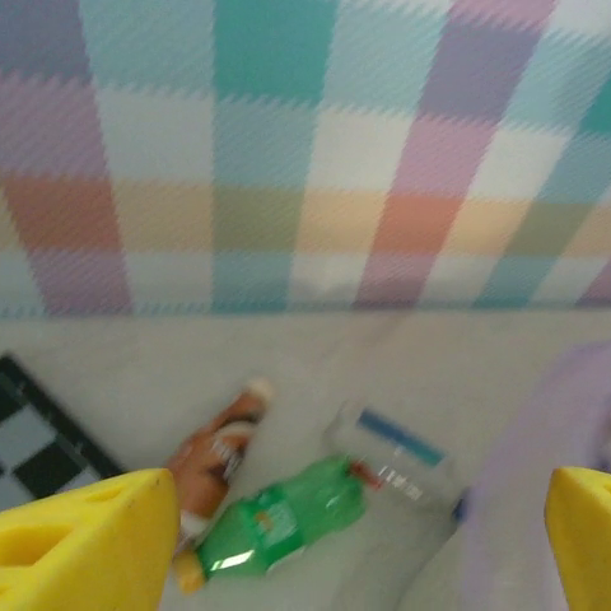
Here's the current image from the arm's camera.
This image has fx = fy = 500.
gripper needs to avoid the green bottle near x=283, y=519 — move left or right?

right

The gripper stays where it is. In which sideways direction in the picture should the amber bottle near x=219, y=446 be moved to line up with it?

right

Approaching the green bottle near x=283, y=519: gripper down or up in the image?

down

